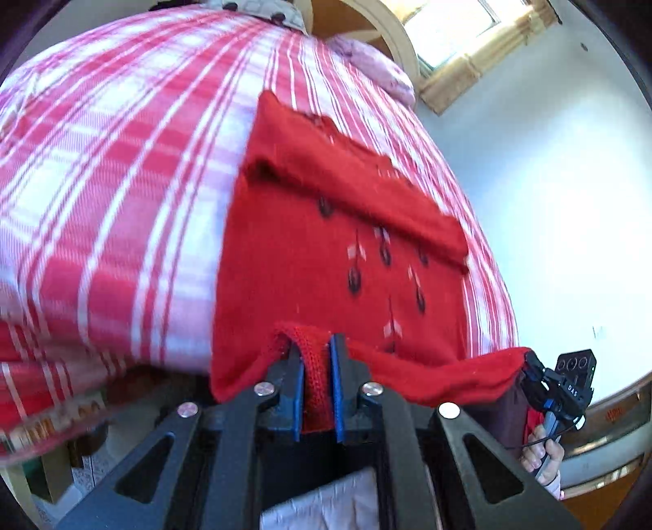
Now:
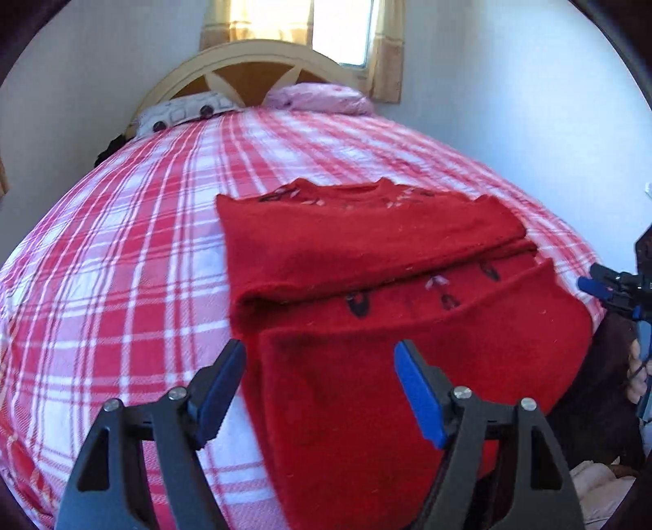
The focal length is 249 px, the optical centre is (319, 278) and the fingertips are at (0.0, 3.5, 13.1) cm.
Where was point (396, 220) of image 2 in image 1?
[376, 182]
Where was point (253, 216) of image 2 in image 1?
[284, 116]
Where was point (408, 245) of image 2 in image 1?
[375, 200]
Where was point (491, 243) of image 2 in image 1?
[433, 239]
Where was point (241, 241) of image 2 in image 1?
[269, 126]
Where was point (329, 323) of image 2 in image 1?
[301, 208]
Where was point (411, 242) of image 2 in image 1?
[378, 200]
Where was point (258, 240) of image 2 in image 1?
[282, 134]
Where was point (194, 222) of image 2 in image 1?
[233, 97]
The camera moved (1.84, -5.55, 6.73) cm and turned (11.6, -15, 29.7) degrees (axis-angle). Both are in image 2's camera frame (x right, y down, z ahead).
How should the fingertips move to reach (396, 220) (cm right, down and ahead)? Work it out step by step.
Match in image 1: (376, 182)
Lens distortion: too large to triangulate
Depth ~ 29.9 cm
Right of the camera ~ 9.8 cm
Down from the camera ~ -7.4 cm
From the fingertips = (right, down, depth) - fingertips = (9.8, -7.4, 29.9) - (0.0, 3.5, 13.1) = (9.8, -10.9, 16.8) cm
Would closing now pinch that exact spot? no
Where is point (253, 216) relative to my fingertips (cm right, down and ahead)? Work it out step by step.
Match in image 1: (284, 116)
Lens distortion: too large to triangulate
Depth ~ 26.3 cm
Right of the camera ~ -7.2 cm
Down from the camera ~ -6.9 cm
From the fingertips = (right, down, depth) - fingertips = (-7.2, -6.9, 26.3) - (0.0, 3.5, 13.1) = (-7.2, -10.4, 13.2) cm
Would closing now pinch that exact spot? no
